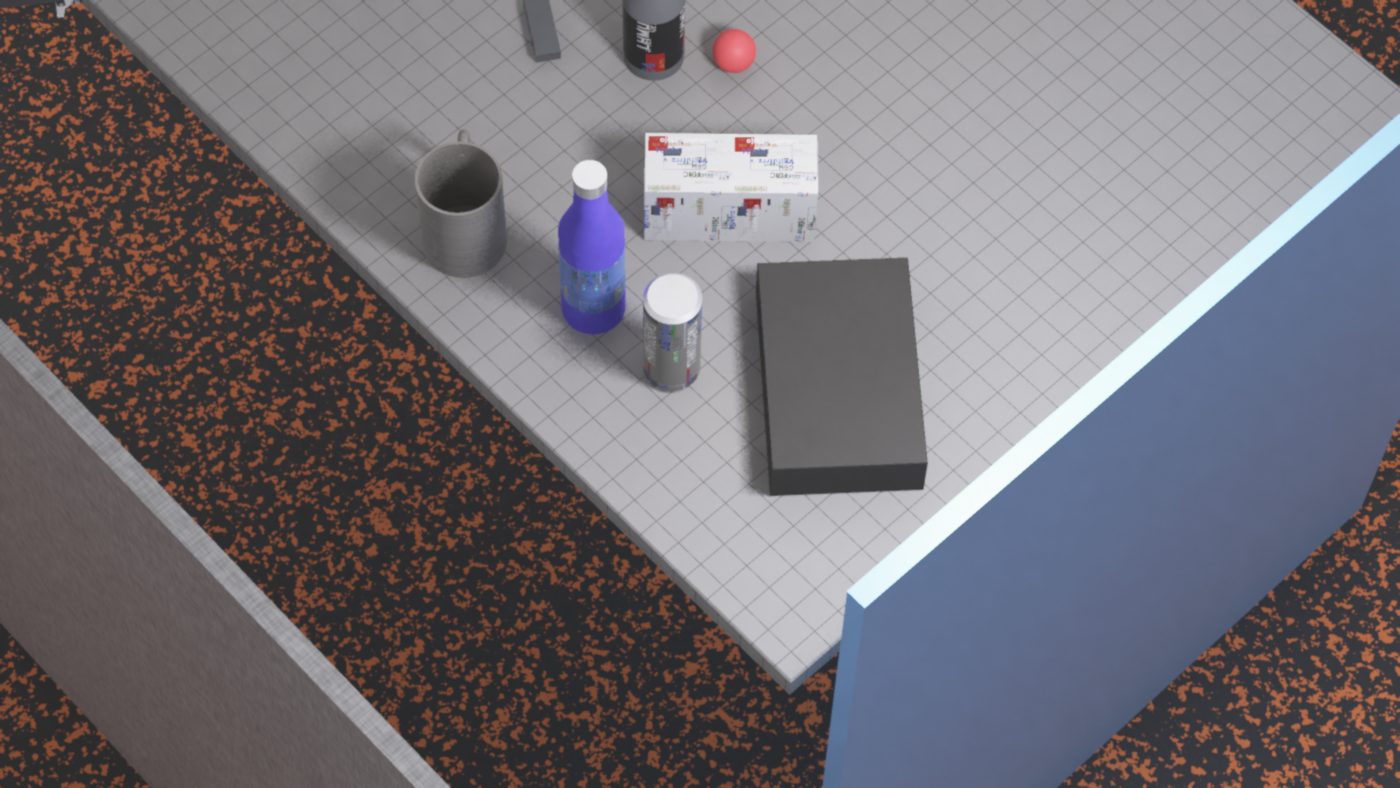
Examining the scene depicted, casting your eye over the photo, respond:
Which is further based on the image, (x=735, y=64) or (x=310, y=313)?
(x=310, y=313)

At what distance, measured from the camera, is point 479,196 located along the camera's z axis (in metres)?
3.119

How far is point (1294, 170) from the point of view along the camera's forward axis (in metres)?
3.175

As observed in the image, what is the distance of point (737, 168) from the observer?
3063 millimetres

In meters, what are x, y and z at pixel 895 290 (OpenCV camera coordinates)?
(0.180, -0.095, 3.043)

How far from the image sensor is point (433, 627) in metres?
3.752

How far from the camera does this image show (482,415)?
12.737ft

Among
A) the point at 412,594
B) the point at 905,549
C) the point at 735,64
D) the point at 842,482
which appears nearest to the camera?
the point at 905,549

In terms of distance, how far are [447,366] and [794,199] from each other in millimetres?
946

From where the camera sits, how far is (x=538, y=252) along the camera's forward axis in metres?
3.120

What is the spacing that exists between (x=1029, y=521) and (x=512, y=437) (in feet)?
3.855

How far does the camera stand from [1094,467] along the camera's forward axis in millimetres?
2841

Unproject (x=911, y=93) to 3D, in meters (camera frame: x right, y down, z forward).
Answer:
(0.206, -0.292, 3.211)

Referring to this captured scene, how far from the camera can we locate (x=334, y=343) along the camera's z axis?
3925mm

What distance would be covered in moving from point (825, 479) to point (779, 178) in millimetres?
291

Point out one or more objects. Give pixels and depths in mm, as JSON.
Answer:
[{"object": "box", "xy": [840, 377], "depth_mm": 2999}]

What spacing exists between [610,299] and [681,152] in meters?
0.157

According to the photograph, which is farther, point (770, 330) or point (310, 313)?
point (310, 313)
